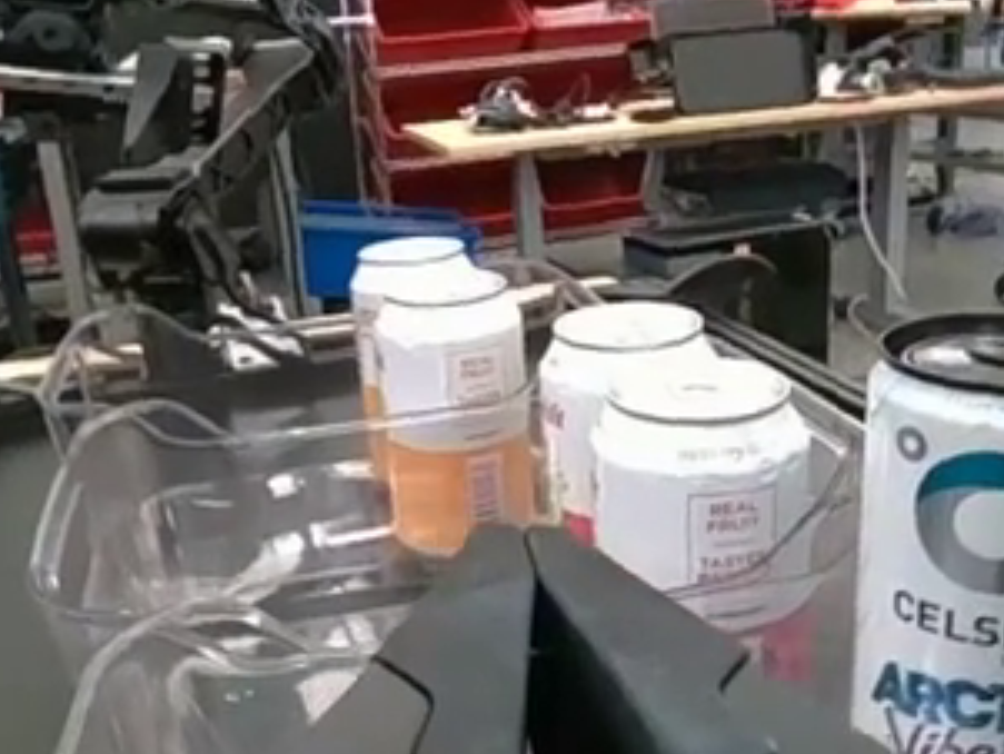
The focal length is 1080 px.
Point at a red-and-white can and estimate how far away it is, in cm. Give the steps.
Location: (702, 435)
Edge pixels: (598, 520), (812, 520)
Span in pixels = 812 − 598 = 214 px
Physical span ≈ 6.0 cm
Distance = focal length × physical span ÷ span in pixels = 1080 × 6.0 ÷ 214 = 30.3 cm
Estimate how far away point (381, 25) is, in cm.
330.6
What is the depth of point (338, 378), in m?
0.748
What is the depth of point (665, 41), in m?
2.848
